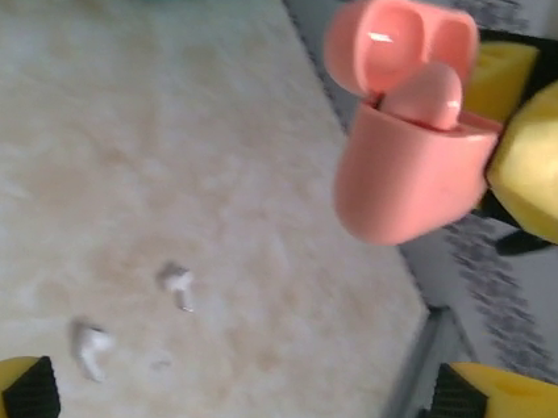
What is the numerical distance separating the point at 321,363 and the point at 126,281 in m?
0.232

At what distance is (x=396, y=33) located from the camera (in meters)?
0.114

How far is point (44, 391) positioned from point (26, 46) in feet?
1.043

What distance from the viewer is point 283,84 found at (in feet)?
1.991

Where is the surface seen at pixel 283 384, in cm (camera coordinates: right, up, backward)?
(0.3, -15.1, -45.1)

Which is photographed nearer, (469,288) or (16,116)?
(16,116)

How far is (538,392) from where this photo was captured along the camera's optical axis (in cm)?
7.9

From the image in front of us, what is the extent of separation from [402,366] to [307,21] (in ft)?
1.602

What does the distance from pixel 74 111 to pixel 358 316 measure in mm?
378

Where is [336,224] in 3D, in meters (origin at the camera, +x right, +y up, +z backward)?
(0.065, -0.017, -0.608)

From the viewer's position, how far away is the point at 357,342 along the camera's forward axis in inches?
22.31

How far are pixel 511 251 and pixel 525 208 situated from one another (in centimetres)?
10.9

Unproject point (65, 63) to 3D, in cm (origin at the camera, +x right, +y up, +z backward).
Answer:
(-15.4, 10.5, -36.0)

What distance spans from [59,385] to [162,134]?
210 millimetres

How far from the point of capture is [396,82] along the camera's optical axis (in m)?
0.117

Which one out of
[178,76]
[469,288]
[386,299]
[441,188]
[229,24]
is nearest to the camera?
[441,188]

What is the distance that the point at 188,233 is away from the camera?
1.352ft

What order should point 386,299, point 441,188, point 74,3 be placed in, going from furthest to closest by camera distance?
point 386,299, point 74,3, point 441,188

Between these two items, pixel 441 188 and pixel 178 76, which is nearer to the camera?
pixel 441 188

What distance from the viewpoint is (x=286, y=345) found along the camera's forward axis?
46.8 centimetres

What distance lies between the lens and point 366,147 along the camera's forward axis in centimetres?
10.8

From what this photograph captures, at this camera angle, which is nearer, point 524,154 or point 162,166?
point 524,154

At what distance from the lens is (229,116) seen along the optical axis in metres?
0.503
